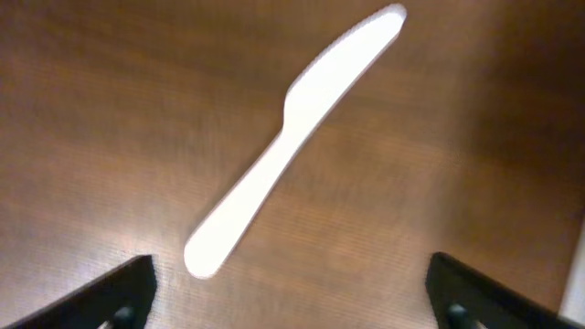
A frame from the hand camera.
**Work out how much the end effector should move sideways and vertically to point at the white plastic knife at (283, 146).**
Left: 0.5 centimeters / up: 1.0 centimeters

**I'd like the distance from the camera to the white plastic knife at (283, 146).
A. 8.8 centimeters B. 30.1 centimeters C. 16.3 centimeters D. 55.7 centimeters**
C.

